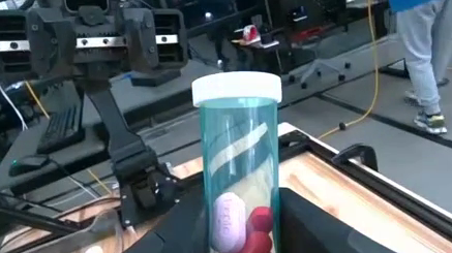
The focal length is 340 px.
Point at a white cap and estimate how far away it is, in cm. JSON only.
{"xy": [244, 84], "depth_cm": 8.6}
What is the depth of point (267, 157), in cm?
9.1
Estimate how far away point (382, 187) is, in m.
0.563
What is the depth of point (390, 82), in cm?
320.7
